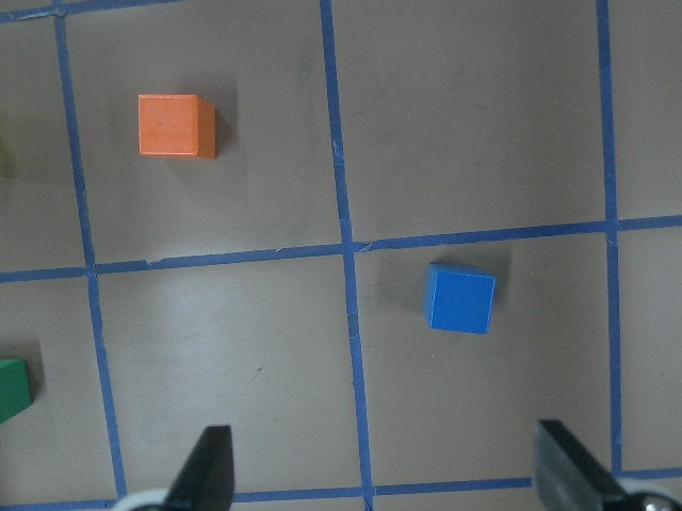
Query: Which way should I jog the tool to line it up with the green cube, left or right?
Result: left
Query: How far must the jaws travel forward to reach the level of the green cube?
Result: roughly 29.5cm
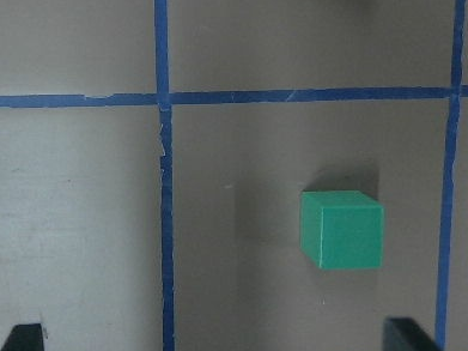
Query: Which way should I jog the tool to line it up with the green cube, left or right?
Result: right
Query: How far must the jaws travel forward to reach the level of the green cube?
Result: roughly 25.5cm
